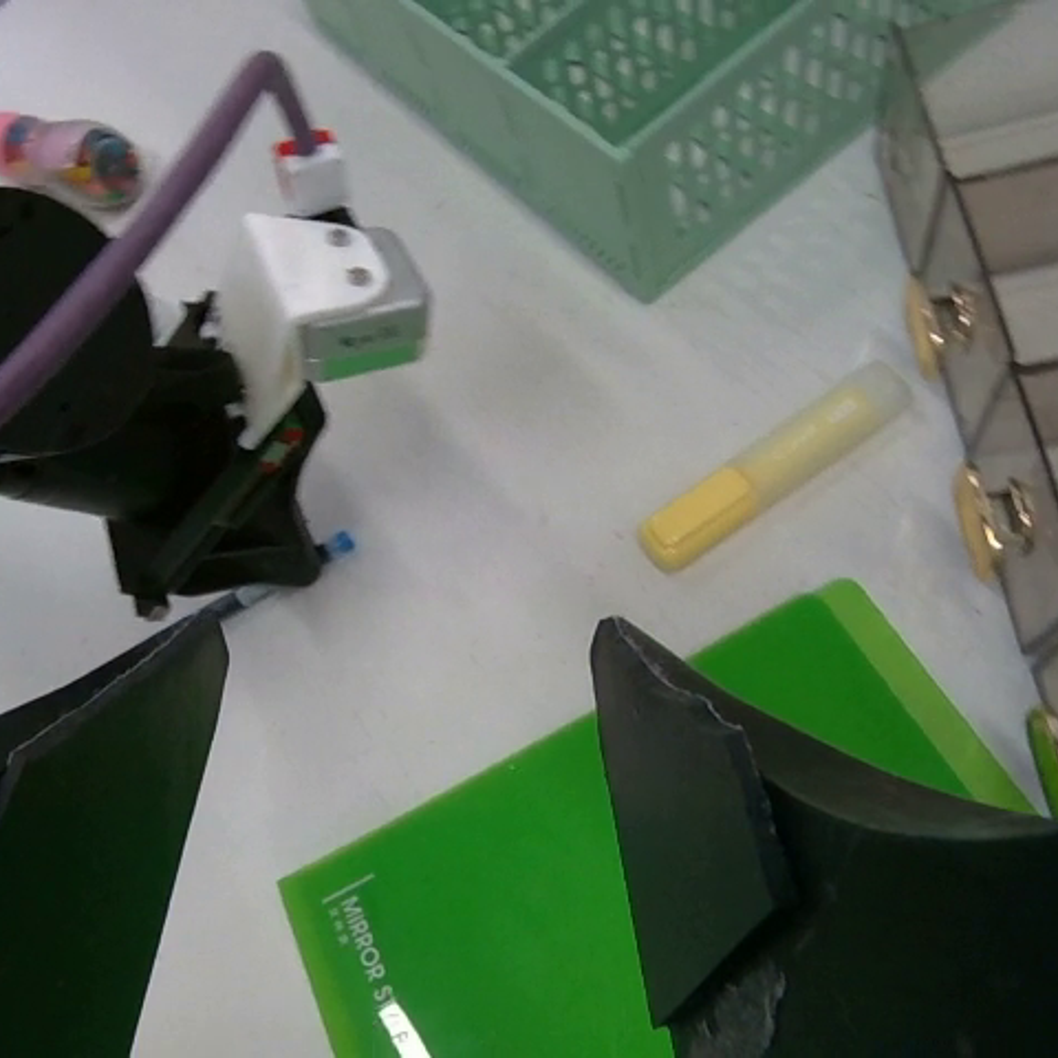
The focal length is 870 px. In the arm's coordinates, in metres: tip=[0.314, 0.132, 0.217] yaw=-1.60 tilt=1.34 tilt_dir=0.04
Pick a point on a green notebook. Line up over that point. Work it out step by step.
Green notebook: pixel (459, 935)
Where the gripper would land: (581, 807)
Gap right in the image ~ -0.048 m
Gap up in the image ~ -0.043 m
Image right, in the arm's axes = (cos(yaw), sin(yaw)) = (cos(-1.60), sin(-1.60)) = (-0.029, -1.000)
Image up, in the arm's axes = (-sin(yaw), cos(yaw)) = (1.000, -0.029)
Move = gap right * image right + gap up * image up = -0.048 * (-0.029, -1.000) + (-0.043) * (1.000, -0.029) = (-0.042, 0.049) m
Target = tip + move = (0.314, 0.132) + (-0.042, 0.049) = (0.272, 0.181) m
Distance to move = sqrt((-0.042)**2 + 0.049**2) = 0.065 m
Already lined up (within 0.02 m)? 0.065 >= 0.02, so no
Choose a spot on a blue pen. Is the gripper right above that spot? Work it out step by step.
Blue pen: pixel (333, 549)
Where the gripper would land: (581, 807)
Gap right in the image ~ -0.105 m
Gap up in the image ~ 0.116 m
Image right, in the arm's axes = (cos(yaw), sin(yaw)) = (cos(-1.60), sin(-1.60)) = (-0.029, -1.000)
Image up, in the arm's axes = (-sin(yaw), cos(yaw)) = (1.000, -0.029)
Move = gap right * image right + gap up * image up = -0.105 * (-0.029, -1.000) + 0.116 * (1.000, -0.029) = (0.119, 0.102) m
Target = tip + move = (0.314, 0.132) + (0.119, 0.102) = (0.433, 0.234) m
Distance to move = sqrt(0.119**2 + 0.102**2) = 0.157 m
Lined up (within 0.02 m)? 0.157 >= 0.02, so no
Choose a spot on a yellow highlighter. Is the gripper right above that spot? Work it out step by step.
Yellow highlighter: pixel (871, 395)
Where the gripper would land: (581, 807)
Gap right in the image ~ 0.126 m
Gap up in the image ~ 0.150 m
Image right, in the arm's axes = (cos(yaw), sin(yaw)) = (cos(-1.60), sin(-1.60)) = (-0.029, -1.000)
Image up, in the arm's axes = (-sin(yaw), cos(yaw)) = (1.000, -0.029)
Move = gap right * image right + gap up * image up = 0.126 * (-0.029, -1.000) + 0.150 * (1.000, -0.029) = (0.146, -0.130) m
Target = tip + move = (0.314, 0.132) + (0.146, -0.130) = (0.460, 0.002) m
Distance to move = sqrt(0.146**2 + (-0.130)**2) = 0.195 m
Lined up (within 0.02 m)? 0.195 >= 0.02, so no
